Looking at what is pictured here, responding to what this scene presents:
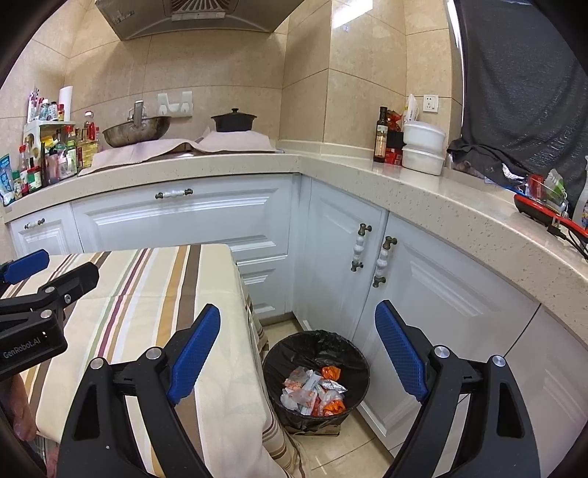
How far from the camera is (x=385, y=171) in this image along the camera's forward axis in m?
0.49

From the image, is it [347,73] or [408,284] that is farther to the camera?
[347,73]

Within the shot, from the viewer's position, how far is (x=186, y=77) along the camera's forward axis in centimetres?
81.6

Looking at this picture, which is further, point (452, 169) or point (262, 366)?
point (452, 169)

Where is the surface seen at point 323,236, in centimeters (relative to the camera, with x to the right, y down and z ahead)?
(8.1, -3.0, 68.1)

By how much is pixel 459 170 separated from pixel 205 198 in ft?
3.06

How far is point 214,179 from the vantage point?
628 millimetres

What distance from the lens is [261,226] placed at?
2.539 feet

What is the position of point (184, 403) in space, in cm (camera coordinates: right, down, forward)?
(-13.3, 18.6, 19.5)

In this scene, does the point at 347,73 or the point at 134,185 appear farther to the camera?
the point at 347,73

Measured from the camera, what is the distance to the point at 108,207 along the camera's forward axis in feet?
1.66

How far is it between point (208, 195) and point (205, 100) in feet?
2.27

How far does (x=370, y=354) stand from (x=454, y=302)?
30.3 centimetres

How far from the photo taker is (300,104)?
89.5cm

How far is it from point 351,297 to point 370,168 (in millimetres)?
333

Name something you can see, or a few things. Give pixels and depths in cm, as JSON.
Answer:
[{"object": "trash bin", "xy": [315, 342], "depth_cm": 60.8}]

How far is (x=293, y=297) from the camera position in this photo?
38.82 inches

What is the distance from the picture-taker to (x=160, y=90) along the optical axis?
787 millimetres
